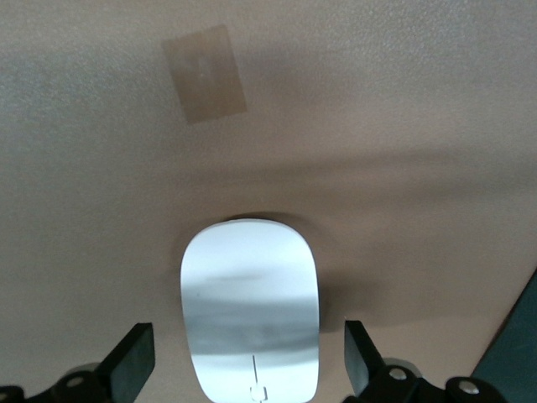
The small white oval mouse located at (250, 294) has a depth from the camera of 137 mm.
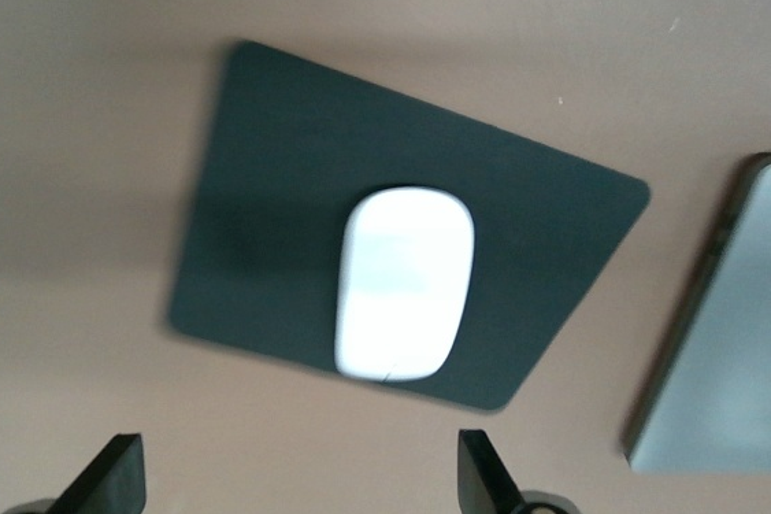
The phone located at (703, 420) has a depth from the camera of 328 mm.
